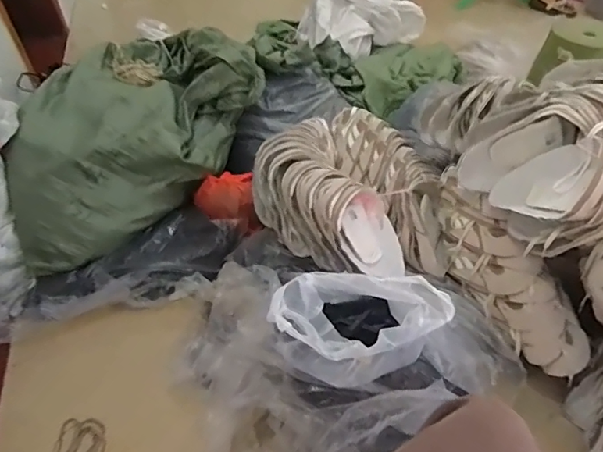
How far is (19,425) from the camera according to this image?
0.98m

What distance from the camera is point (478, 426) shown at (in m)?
0.44

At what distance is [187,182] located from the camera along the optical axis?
1.22m

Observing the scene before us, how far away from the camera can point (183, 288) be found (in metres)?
1.17

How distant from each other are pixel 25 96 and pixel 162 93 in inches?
13.27

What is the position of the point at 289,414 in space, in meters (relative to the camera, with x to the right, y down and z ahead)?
(-0.021, 0.337, 0.837)

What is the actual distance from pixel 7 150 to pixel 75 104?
0.21 meters

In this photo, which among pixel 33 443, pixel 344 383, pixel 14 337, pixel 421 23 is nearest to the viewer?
pixel 344 383

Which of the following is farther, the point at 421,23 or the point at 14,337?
the point at 421,23

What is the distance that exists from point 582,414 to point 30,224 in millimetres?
1245

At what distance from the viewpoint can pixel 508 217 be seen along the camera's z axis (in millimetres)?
899

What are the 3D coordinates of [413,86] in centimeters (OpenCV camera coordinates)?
(38.3, -47.3, 164.3)

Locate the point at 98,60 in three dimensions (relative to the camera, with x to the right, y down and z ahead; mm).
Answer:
(-613, -500, 1494)

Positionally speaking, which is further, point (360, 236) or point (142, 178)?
point (142, 178)

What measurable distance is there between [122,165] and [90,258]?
0.765 feet

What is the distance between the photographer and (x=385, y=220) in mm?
1082

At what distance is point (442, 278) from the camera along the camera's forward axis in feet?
3.32

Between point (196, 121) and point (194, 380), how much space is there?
2.200 feet

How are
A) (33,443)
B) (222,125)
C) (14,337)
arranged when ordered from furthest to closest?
1. (222,125)
2. (14,337)
3. (33,443)

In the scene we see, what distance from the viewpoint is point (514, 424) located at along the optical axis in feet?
1.43

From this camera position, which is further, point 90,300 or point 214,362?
point 90,300

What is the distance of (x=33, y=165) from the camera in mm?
1129

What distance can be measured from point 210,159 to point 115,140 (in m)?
0.24
